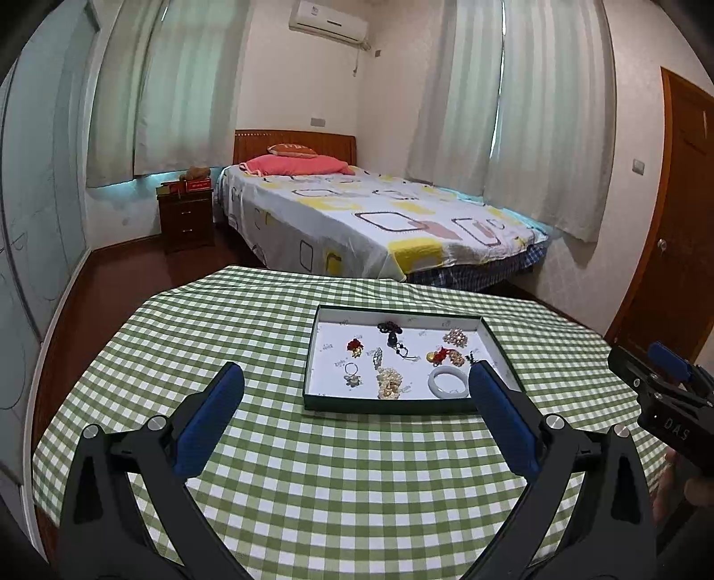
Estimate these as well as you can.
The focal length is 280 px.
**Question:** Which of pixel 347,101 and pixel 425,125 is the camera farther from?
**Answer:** Pixel 347,101.

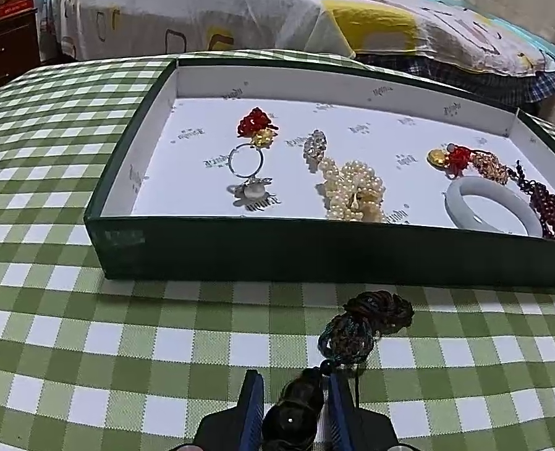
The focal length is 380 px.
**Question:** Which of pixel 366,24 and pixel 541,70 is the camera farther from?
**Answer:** Pixel 541,70.

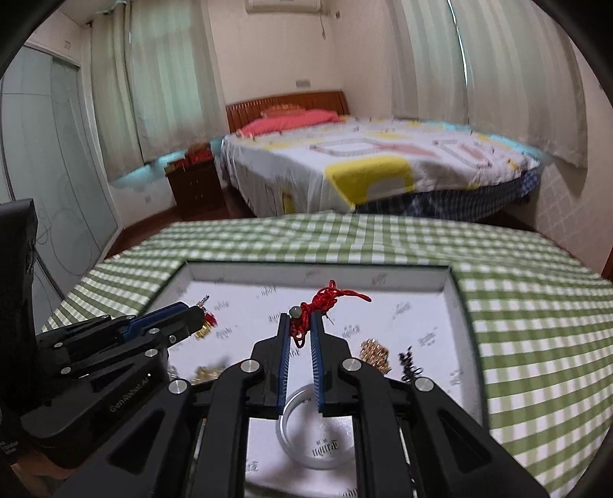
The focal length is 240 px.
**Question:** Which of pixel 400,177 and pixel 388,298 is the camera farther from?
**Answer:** Pixel 400,177.

